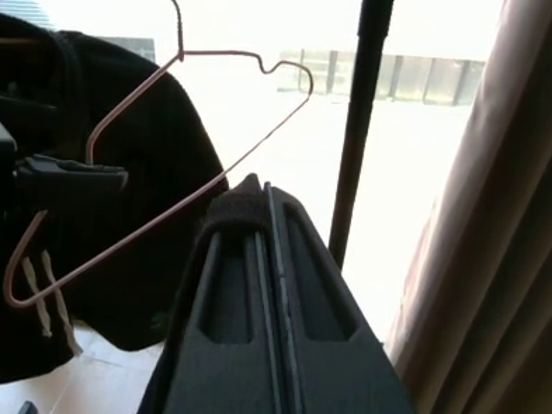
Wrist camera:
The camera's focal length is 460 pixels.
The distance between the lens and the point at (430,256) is 844 mm.
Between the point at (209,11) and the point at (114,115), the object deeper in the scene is the point at (209,11).
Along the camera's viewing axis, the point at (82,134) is 502 mm out.
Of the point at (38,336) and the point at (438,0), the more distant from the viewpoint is the point at (438,0).
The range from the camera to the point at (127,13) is 955 mm.
